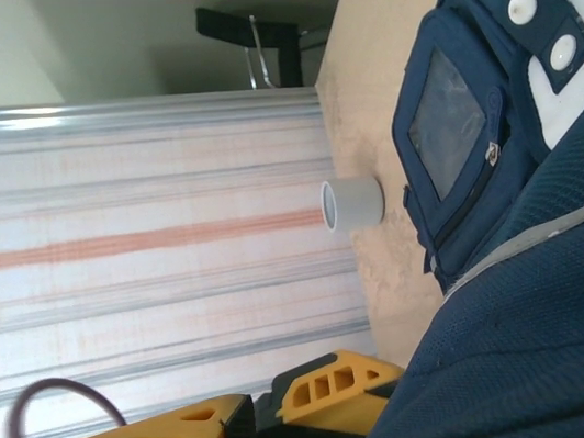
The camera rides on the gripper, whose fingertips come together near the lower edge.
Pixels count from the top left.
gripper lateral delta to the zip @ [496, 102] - right 84 millimetres
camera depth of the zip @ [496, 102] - 239 millimetres
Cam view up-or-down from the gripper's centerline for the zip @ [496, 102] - up
